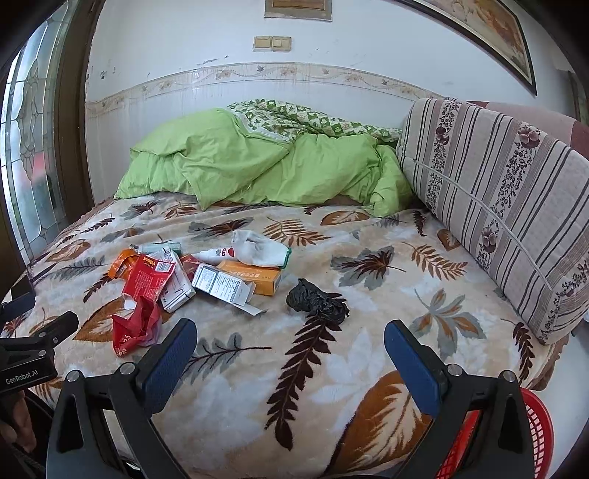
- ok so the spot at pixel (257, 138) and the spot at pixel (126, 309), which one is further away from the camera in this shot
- The spot at pixel (257, 138), it's more distant.
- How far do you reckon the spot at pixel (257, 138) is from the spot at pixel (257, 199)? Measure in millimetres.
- About 215 mm.
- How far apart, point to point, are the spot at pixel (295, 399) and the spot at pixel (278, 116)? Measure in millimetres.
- Close to 915 mm.
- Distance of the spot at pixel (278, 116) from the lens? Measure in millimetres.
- It's about 786 mm away.
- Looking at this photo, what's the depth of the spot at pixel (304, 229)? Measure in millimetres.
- It's about 540 mm away.
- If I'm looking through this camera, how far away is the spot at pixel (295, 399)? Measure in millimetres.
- 192 mm or so.
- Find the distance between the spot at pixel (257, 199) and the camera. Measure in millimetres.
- 702 mm.
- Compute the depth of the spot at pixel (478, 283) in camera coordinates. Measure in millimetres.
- Roughly 355 mm.
